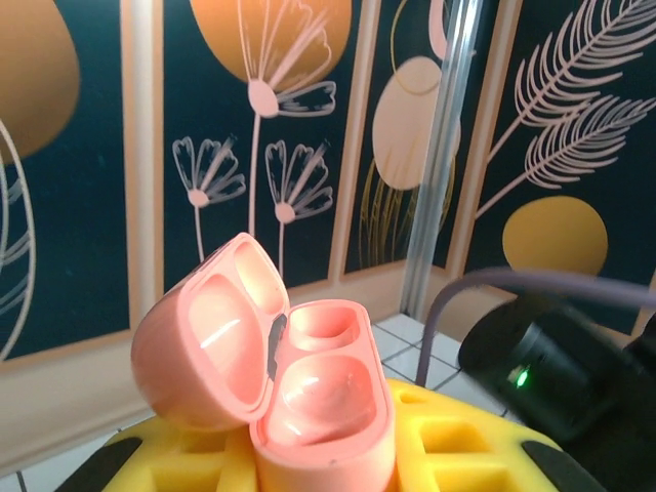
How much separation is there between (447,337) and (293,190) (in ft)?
1.461

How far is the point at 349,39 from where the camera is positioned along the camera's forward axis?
2.038ft

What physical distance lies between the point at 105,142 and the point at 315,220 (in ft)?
1.119

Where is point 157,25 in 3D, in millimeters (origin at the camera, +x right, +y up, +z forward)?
(-181, 240, 431)

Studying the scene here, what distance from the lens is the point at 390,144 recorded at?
76.3cm

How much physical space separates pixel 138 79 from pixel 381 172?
0.457 m

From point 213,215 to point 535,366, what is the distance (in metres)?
0.438

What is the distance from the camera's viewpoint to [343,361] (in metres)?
0.077

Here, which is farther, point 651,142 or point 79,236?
point 651,142

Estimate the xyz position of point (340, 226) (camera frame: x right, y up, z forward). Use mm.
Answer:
(27, 40, 734)

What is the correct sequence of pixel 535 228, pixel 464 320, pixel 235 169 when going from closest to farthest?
pixel 235 169 < pixel 535 228 < pixel 464 320

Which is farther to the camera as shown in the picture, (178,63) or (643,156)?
(643,156)

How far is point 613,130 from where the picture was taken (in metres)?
0.649

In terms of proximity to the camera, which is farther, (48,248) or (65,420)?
(65,420)

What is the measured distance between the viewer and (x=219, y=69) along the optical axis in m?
0.494

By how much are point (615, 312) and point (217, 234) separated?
66.2 centimetres

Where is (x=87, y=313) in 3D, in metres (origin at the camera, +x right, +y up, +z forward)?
(-0.277, -0.075, 0.467)

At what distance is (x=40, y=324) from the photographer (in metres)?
0.437

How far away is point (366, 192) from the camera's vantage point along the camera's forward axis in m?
0.754

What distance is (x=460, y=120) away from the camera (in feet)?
2.721

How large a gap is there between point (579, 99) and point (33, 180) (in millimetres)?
791

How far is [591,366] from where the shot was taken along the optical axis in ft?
0.697

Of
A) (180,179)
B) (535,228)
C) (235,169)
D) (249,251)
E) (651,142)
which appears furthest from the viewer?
(535,228)
